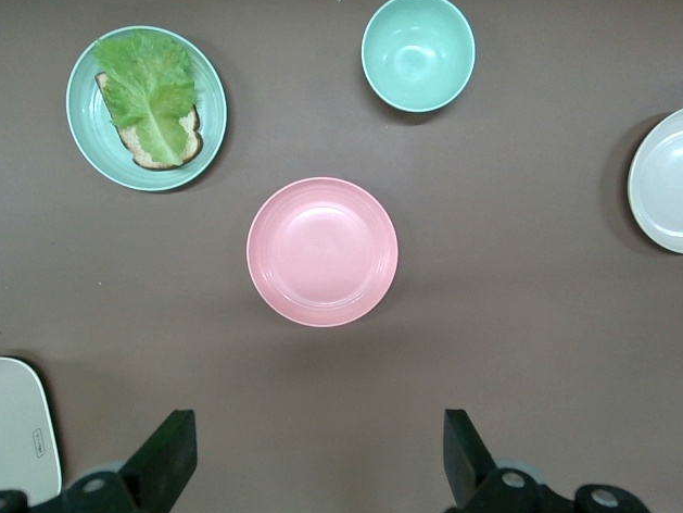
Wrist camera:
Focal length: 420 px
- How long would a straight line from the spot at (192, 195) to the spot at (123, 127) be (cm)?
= 11.6
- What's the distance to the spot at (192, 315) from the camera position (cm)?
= 58.8
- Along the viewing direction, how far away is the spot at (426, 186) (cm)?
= 56.6
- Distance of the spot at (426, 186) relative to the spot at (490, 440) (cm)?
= 38.3
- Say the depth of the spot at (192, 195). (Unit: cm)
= 56.8
